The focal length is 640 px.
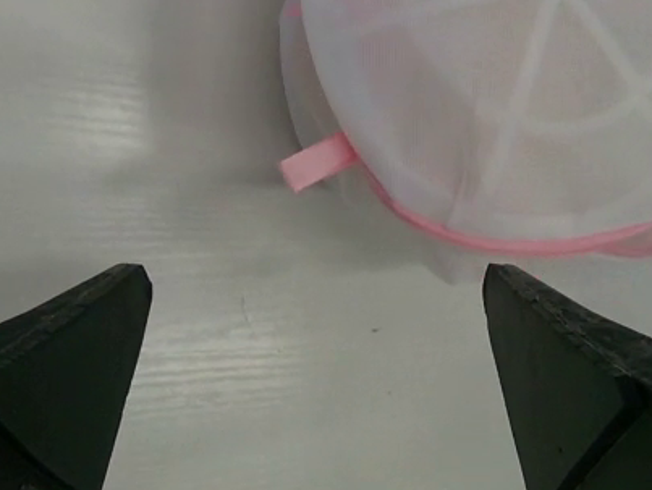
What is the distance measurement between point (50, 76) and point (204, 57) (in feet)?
0.19

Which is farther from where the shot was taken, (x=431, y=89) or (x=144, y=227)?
(x=144, y=227)

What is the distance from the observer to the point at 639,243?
0.700ft

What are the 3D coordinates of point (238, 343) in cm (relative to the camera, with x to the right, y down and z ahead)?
(-3.6, 4.1, 26.8)

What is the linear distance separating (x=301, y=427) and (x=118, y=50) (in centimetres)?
17.9

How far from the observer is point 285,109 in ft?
0.88

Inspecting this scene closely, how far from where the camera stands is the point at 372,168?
0.605 feet

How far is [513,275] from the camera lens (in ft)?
0.43

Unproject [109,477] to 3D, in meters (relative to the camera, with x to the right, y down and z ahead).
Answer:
(-0.081, 0.087, 0.242)

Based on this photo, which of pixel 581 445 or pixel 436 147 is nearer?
pixel 581 445

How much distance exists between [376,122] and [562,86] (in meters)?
0.06

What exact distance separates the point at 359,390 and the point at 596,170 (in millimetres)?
167

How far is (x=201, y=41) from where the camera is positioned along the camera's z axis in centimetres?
24.3

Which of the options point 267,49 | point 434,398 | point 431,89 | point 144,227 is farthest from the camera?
point 434,398

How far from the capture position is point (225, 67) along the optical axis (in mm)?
250

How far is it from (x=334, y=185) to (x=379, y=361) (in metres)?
0.09

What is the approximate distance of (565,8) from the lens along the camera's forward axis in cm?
18.3

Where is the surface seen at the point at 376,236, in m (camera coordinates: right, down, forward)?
(0.024, -0.004, 0.307)

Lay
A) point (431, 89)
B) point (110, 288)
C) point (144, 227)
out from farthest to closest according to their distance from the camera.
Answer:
point (144, 227) > point (431, 89) > point (110, 288)

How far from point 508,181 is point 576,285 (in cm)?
25.9

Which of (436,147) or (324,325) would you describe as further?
(324,325)

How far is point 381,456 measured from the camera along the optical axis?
0.33 meters

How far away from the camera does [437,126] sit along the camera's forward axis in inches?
7.18
